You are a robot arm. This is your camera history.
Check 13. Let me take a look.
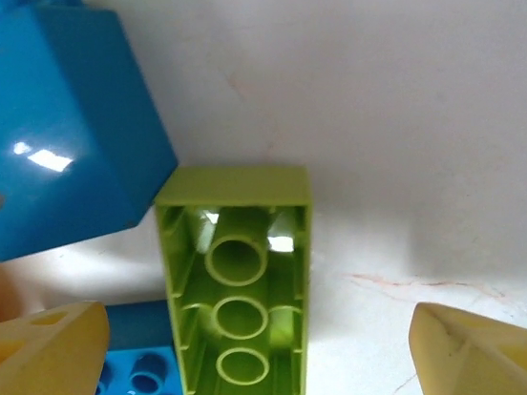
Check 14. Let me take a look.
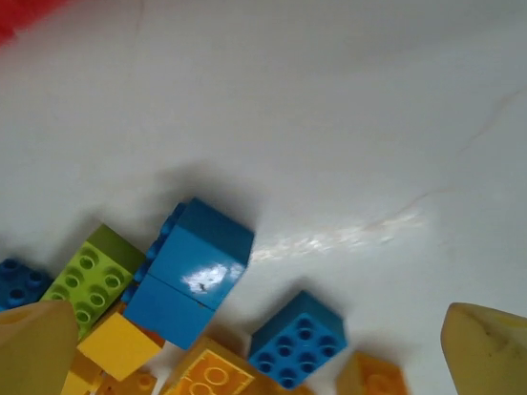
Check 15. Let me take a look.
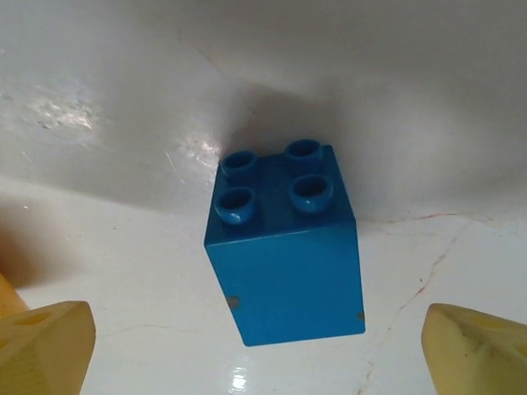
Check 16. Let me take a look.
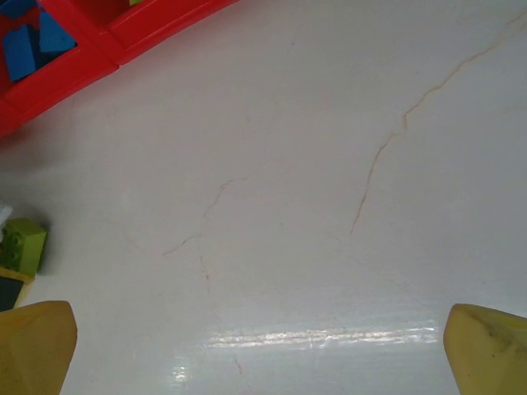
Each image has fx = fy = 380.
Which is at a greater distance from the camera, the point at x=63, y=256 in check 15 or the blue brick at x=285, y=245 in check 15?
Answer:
The point at x=63, y=256 in check 15
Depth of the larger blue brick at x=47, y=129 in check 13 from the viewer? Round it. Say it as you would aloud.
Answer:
Two inches
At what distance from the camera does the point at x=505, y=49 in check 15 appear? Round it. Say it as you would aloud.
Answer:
Three inches
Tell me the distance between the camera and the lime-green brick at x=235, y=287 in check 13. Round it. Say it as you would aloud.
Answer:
Three inches
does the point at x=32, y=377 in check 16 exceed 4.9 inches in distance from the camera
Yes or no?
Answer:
No
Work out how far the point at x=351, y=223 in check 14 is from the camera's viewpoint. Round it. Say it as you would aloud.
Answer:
Eight inches
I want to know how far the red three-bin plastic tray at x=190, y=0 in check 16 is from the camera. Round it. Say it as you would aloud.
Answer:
Ten inches
